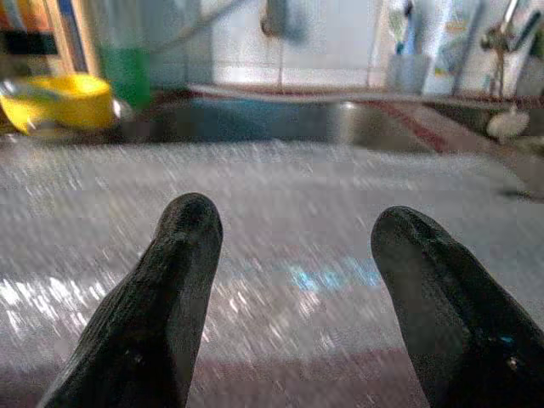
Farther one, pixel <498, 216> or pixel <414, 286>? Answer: Pixel <498, 216> is further.
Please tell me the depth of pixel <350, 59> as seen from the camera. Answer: I'd estimate 28.6 in.
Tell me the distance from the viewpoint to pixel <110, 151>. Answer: It's about 12.9 in away.
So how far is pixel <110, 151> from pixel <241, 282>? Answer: Around 8.3 in.
